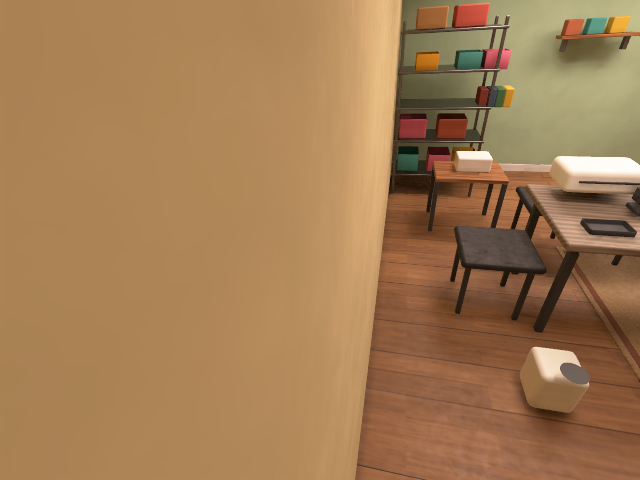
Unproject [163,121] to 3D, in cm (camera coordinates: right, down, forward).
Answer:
(-5.7, -4.3, 12.0)

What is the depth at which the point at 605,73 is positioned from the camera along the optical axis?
3681 mm

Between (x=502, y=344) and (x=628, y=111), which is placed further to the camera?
(x=628, y=111)

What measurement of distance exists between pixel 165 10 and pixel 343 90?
1.296ft

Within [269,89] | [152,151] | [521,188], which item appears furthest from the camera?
[521,188]

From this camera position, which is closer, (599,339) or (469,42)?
(599,339)

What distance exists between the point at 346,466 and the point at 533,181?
14.288ft

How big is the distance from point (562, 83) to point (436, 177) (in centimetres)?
229.6

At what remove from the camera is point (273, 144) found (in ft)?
0.743

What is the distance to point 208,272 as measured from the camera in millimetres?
157

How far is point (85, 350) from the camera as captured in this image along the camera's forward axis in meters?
0.096

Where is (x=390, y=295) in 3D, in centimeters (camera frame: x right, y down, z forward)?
(56.4, 44.4, 261.1)

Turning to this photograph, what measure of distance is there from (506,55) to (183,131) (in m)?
3.911

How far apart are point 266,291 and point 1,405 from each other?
16.3cm

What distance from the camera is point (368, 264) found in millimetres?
1340

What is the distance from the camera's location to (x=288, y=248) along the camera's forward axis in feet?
0.911

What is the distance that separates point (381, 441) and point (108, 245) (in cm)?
196.9

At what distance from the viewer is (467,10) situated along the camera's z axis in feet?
9.838

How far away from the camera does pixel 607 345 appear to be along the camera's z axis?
211.7cm

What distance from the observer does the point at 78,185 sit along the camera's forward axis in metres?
0.090

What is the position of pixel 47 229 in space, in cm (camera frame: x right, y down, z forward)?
(-6.9, -0.3, 8.2)

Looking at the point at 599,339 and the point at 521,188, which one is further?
the point at 521,188

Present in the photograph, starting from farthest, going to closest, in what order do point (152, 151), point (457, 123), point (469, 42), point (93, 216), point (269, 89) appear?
point (469, 42)
point (457, 123)
point (269, 89)
point (152, 151)
point (93, 216)
